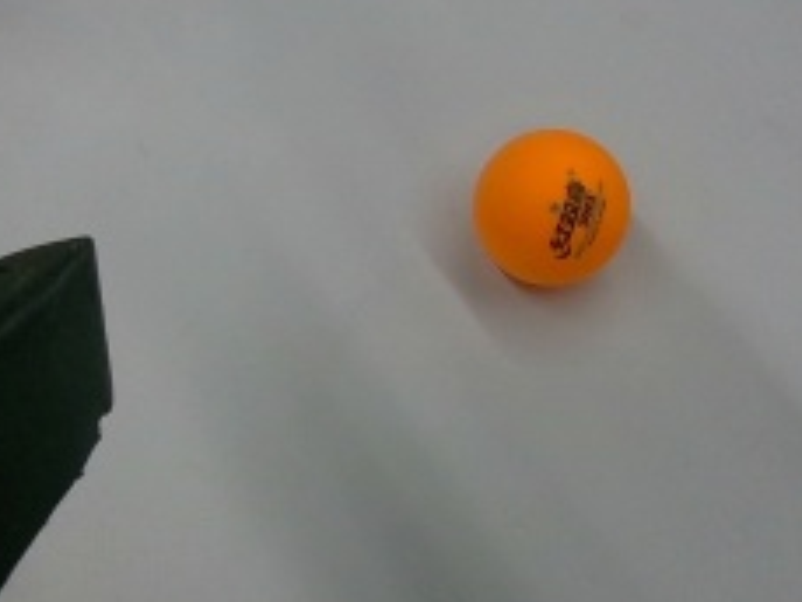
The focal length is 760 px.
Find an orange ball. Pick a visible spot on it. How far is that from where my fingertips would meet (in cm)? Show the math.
Where the fingertips would meet: pixel (468, 263), depth ≈ 11.2 cm
Orange ball: pixel (551, 183), depth ≈ 17.9 cm
Ahead = object depth − fingertip depth = 17.9 − 11.2 = 6.7 cm
Right of the fingertips ≈ 2.5 cm
Down from the fingertips ≈ -1.5 cm
Straight-line distance = √(ahead² + right² + down²) = √(6.7² + 2.5² + (-1.5)²) = 7.3 cm
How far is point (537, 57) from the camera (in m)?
0.242
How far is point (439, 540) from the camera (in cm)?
17.6
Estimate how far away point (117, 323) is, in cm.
19.4
